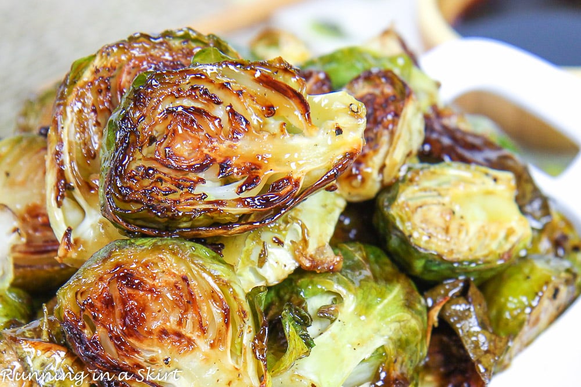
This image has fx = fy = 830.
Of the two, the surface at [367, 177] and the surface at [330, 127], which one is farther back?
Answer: surface at [367, 177]
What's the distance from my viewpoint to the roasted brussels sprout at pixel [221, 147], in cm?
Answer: 12.1
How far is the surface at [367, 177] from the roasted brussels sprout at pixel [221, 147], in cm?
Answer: 3.4
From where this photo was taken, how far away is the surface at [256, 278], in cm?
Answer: 12.9
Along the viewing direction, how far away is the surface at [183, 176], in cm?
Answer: 12.0
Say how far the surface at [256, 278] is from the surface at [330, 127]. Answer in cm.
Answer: 2.6
